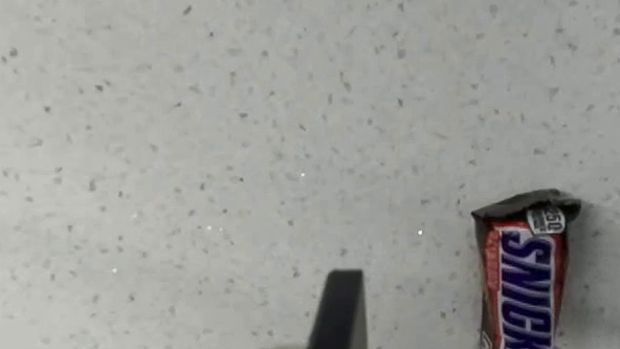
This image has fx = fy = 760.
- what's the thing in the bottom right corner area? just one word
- snickers
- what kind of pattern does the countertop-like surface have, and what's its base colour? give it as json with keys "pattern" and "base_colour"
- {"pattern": "speckled", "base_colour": "light grey"}
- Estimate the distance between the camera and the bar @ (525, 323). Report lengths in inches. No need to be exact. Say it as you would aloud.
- Ten inches.
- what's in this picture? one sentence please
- a snickers bar in its wrapper lies on a speckled light grey surface, with a dark gripper finger poking in from the bottom edge.
